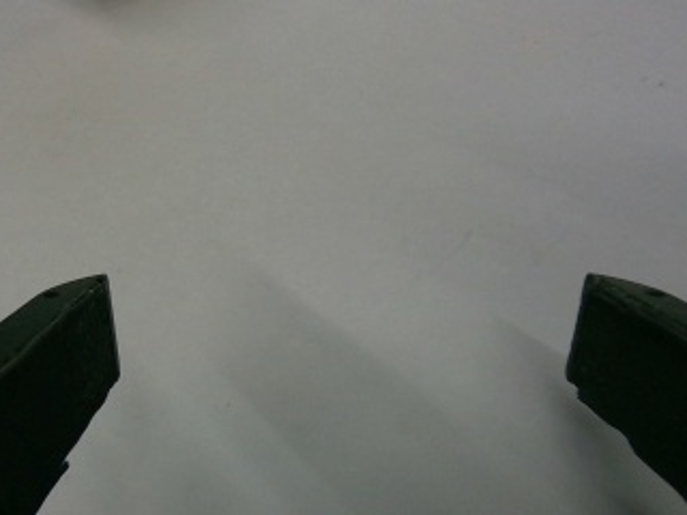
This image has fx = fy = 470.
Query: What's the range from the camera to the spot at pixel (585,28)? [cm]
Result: 17.0
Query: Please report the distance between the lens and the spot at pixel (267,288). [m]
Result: 0.133
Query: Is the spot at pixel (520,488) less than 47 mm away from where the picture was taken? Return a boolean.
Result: False
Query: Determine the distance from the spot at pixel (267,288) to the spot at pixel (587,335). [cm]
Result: 8.1
